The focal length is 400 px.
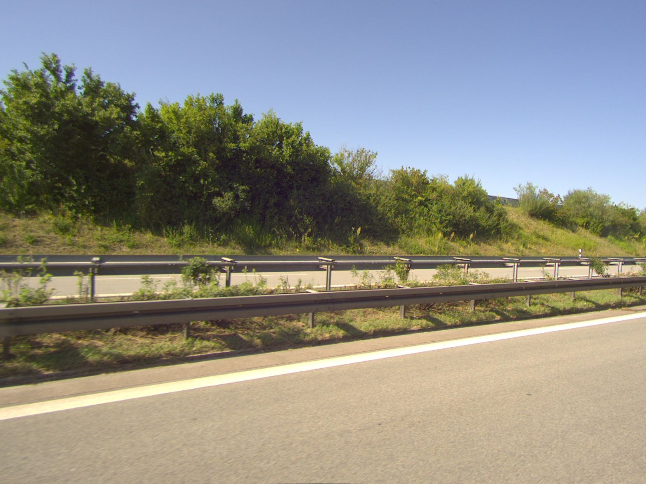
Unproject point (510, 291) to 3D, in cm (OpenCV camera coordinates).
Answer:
(413, 105, 874)

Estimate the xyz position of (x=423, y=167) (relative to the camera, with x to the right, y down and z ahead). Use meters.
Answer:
(9.04, -6.48, 35.96)

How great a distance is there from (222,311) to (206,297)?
0.29m

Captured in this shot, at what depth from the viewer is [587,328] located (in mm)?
7717

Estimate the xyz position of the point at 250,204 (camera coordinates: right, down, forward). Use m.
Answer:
(-4.46, -2.23, 24.56)

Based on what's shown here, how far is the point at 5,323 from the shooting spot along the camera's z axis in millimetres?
4215

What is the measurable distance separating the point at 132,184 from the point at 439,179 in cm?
2640

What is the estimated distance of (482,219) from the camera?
122 feet

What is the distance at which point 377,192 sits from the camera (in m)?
32.5

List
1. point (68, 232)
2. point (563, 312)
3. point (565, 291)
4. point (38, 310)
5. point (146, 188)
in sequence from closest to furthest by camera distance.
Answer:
point (38, 310)
point (563, 312)
point (565, 291)
point (68, 232)
point (146, 188)

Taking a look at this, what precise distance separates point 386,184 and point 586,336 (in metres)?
28.5

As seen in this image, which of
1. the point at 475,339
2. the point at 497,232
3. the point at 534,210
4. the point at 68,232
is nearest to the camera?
the point at 475,339

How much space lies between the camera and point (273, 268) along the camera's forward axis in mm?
7644

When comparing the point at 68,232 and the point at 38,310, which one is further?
the point at 68,232

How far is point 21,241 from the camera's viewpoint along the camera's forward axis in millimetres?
17764

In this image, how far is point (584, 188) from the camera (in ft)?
170

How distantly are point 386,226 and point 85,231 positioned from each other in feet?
65.1

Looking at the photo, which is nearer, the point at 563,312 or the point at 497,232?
the point at 563,312

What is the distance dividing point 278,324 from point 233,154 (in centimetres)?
1982

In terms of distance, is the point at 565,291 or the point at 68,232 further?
the point at 68,232

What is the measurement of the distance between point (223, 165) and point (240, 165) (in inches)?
64.7

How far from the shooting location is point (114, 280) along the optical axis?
9080 mm

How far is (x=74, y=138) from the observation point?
64.4 feet
